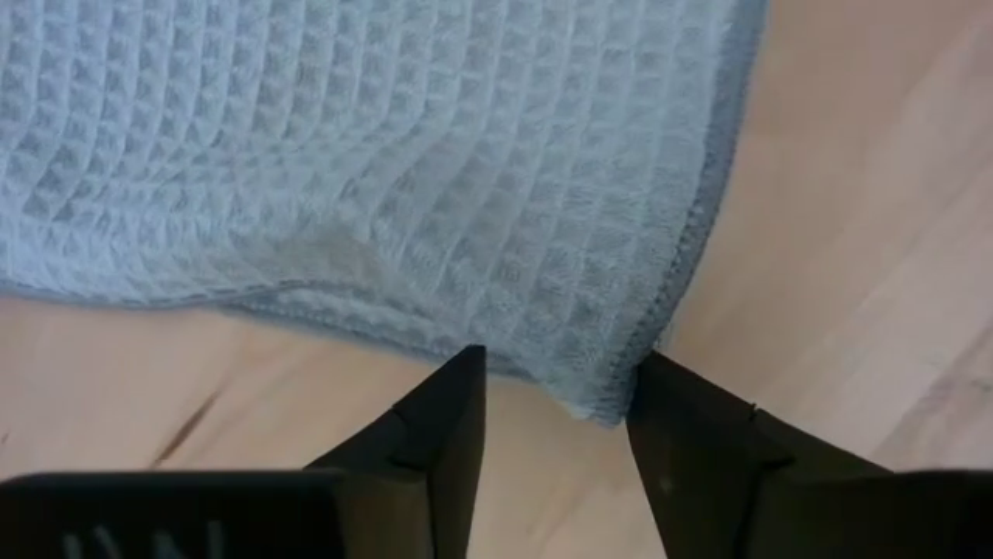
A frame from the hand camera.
Query: Check whether the towel at (415, 176) lies right of the TCP.
Result: no
Query: In the gripper's own frame, where vertically is the towel at (415, 176) compared with the gripper's line of pointing?
Result: 40 millimeters up
